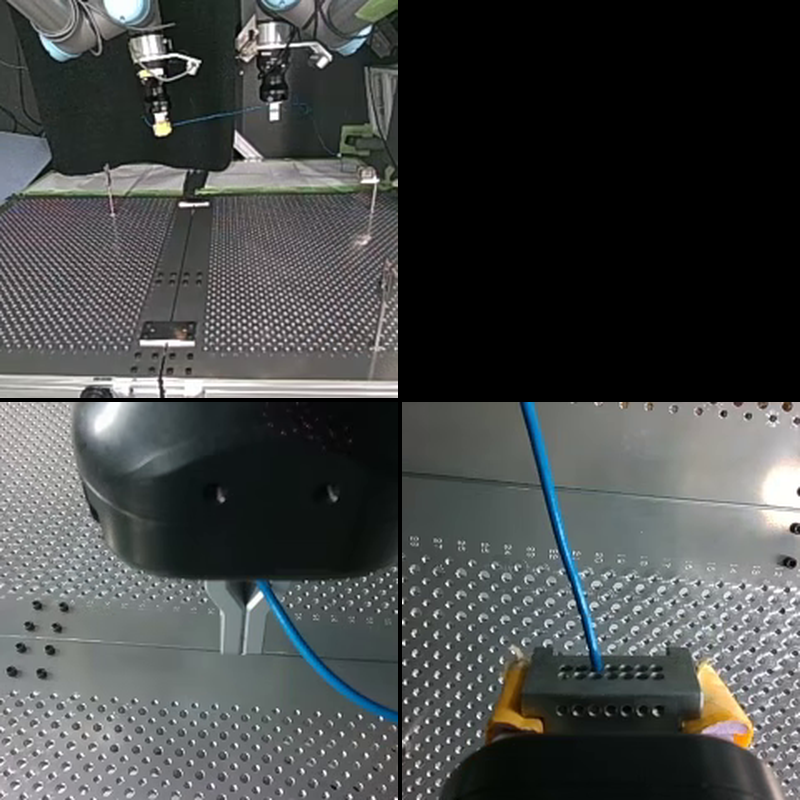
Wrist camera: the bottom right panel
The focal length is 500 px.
distance from camera to the surface at (507, 659) (centimetres):
46.8
distance from camera to the surface at (631, 502) (centimetres):
42.5
the surface at (565, 451) depth (centimetres):
41.4
Euclidean the surface at (507, 659)–the surface at (519, 621) (centimetres):
4.0
the surface at (419, 568) depth value (centimetres):
44.3
the surface at (565, 451) / the surface at (669, 431) distance (centimetres):
8.6
